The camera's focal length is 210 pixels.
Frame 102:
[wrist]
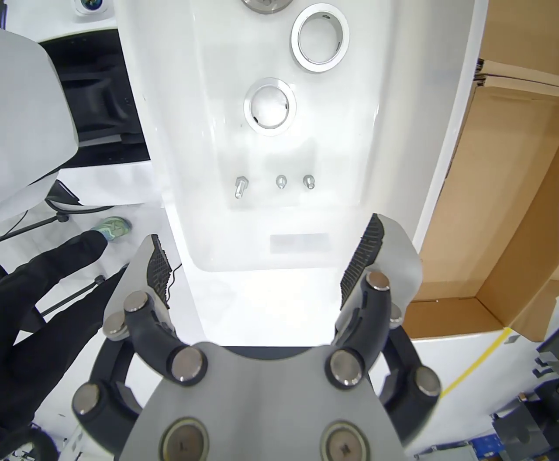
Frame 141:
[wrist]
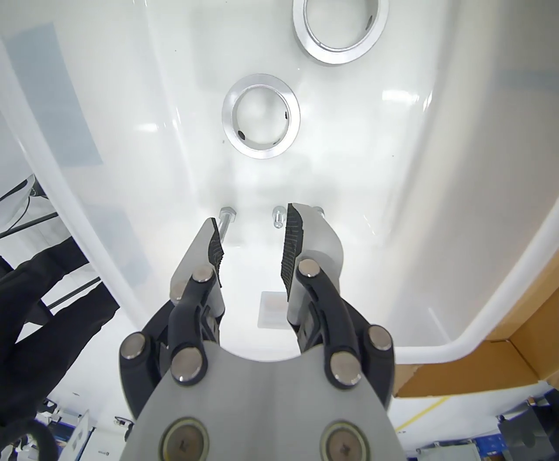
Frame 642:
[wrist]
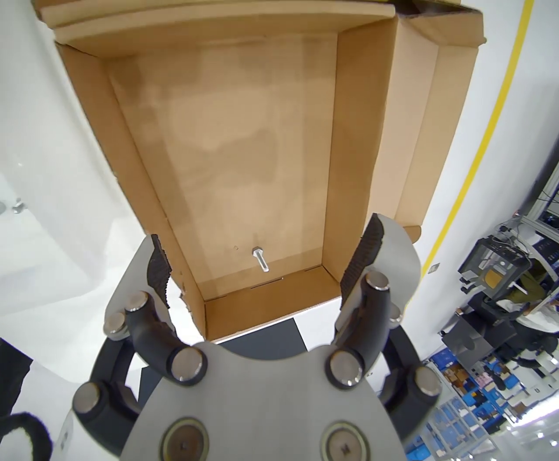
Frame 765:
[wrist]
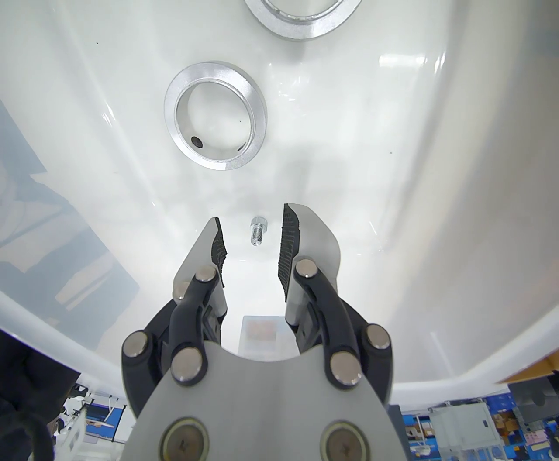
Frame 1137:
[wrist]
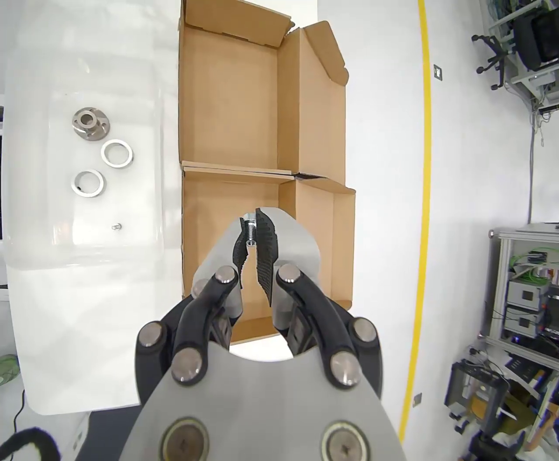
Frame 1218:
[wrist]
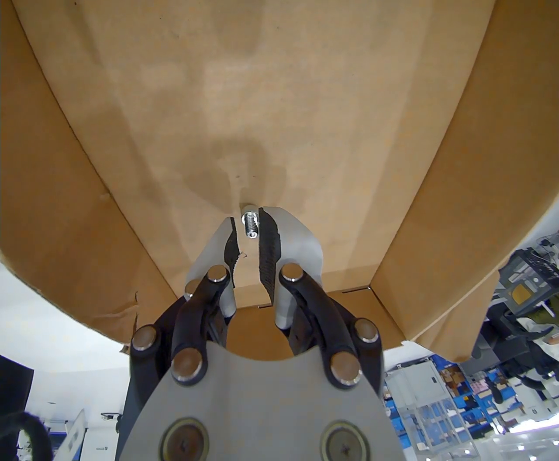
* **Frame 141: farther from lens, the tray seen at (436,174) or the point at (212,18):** The tray seen at (436,174).
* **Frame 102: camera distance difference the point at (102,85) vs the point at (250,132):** 23.1 cm.
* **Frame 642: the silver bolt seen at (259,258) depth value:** 28.6 cm.
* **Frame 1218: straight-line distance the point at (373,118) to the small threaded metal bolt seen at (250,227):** 9.4 cm.
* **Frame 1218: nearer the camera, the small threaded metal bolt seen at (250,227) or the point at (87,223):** The point at (87,223).
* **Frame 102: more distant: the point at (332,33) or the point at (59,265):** The point at (59,265).
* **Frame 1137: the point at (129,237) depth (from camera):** 38.0 cm.
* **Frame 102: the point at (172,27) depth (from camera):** 17.2 cm.
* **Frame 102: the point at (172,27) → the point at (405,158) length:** 24.3 cm.
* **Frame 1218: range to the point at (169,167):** 11.1 cm.
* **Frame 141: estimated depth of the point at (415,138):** 14.2 cm.
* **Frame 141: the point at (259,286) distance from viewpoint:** 24.3 cm.
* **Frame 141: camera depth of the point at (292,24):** 11.3 cm.
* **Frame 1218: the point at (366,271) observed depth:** 21.4 cm.
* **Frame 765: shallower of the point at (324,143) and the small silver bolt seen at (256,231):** The point at (324,143).
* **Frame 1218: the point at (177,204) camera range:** 12.6 cm.
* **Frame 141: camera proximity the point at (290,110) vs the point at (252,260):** The point at (290,110).
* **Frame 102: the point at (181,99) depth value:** 19.7 cm.
